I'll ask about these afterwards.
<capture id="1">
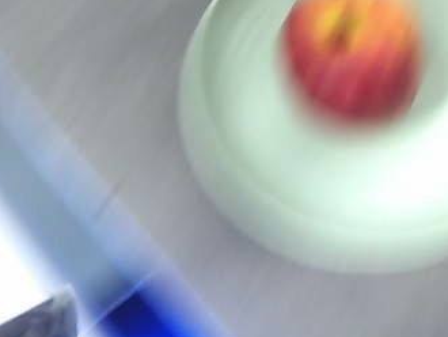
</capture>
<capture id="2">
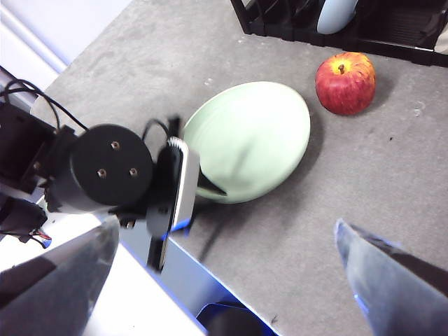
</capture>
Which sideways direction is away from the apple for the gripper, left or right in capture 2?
Left
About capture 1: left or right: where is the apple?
Right
